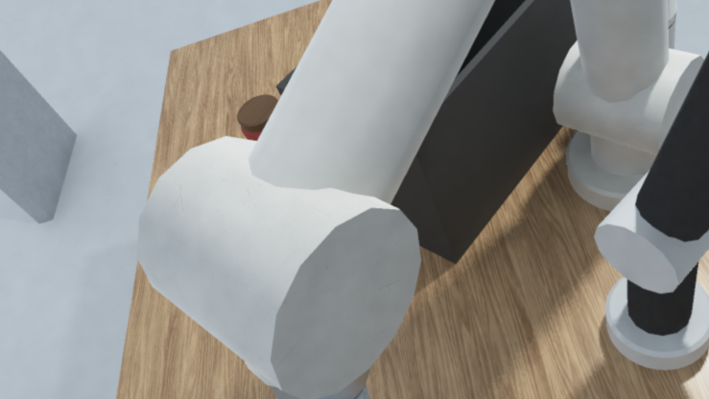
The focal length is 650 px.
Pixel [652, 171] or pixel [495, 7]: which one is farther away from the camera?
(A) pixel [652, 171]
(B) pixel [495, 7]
(B) pixel [495, 7]
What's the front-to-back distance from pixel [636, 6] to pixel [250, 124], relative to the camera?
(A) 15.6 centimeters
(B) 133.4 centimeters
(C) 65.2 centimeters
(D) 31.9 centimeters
(D) 31.9 centimeters
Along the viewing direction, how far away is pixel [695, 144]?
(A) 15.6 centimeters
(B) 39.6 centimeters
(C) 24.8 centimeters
(B) 39.6 centimeters
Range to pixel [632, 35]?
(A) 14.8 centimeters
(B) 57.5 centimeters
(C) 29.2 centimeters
(B) 57.5 centimeters
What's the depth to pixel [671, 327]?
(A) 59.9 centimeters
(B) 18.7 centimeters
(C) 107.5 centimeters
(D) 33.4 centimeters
(A) 59.9 centimeters
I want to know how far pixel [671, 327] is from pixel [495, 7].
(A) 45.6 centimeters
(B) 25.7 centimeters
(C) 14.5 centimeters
(A) 45.6 centimeters
